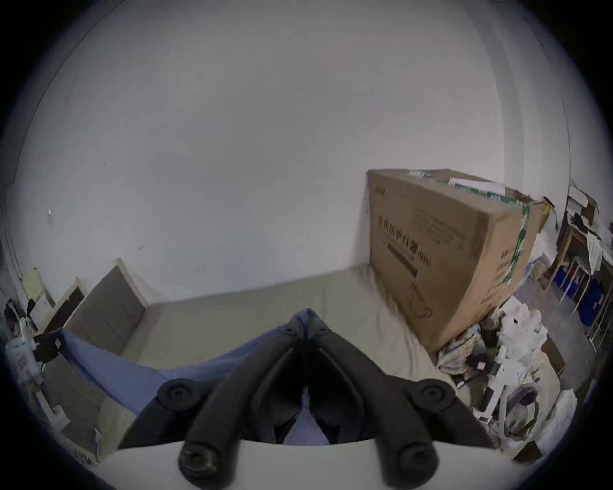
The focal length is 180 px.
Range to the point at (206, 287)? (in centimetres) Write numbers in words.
Ninety-three centimetres.
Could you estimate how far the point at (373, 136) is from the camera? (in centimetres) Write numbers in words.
Sixty-seven centimetres.
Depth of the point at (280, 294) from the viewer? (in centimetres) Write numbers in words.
Eighty-seven centimetres.
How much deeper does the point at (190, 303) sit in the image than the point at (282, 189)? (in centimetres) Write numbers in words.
Fifteen centimetres.
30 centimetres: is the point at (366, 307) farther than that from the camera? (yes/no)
Yes.
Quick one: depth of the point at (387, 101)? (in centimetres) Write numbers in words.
Fifty-eight centimetres.
